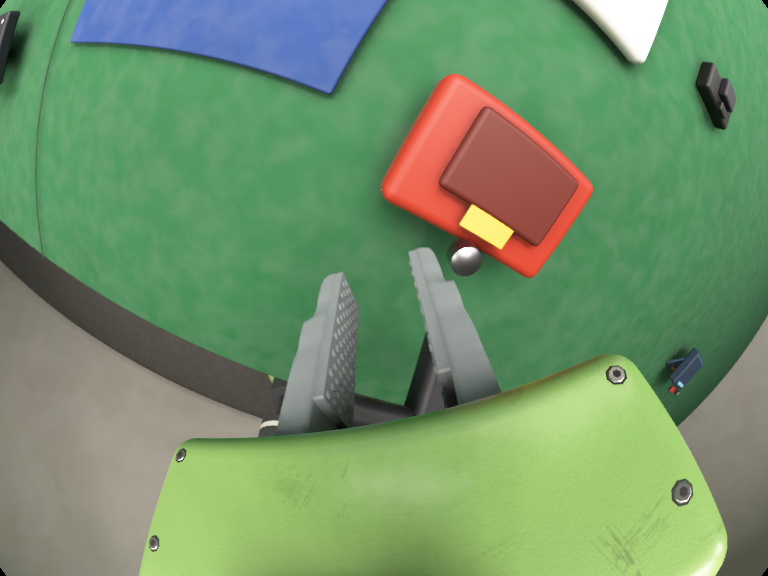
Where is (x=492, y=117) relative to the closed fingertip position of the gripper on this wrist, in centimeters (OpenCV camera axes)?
(8.5, -12.1, 3.7)

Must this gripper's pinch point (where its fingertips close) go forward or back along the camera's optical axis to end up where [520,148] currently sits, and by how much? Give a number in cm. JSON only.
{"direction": "forward", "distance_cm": 5.0}

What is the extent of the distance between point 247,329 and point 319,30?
1.366 feet

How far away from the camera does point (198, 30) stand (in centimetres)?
17.7

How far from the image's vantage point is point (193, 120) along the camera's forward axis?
0.807 ft

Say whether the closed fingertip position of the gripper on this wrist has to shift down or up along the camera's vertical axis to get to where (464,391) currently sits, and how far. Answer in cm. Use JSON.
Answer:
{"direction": "down", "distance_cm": 3.4}

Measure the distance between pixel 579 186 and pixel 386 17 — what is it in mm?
264

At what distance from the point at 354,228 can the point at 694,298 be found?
2.896ft

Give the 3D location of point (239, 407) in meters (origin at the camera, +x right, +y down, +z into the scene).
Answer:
(-1.015, 0.840, 1.716)

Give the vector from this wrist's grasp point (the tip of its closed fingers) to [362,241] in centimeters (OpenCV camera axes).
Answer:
(-2.5, -4.6, 20.0)

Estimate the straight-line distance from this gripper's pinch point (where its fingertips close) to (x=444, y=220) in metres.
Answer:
0.12

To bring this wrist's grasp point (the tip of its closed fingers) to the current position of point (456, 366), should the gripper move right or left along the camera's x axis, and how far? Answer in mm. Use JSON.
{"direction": "right", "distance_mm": 19}

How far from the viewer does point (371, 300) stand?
1.288 feet

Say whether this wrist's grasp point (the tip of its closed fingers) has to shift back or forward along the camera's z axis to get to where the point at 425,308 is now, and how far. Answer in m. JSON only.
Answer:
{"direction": "back", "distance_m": 0.056}

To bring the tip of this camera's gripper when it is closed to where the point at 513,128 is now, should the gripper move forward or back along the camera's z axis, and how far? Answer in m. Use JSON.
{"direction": "forward", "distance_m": 0.041}

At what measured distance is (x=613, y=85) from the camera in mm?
226

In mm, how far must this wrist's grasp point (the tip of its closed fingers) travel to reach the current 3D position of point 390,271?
224

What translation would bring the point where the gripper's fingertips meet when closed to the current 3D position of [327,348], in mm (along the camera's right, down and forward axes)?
(-17, 30, -57)

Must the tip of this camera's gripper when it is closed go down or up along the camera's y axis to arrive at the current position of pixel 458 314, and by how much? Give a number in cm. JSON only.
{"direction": "down", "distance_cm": 1.8}

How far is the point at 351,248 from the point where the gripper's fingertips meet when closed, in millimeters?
211
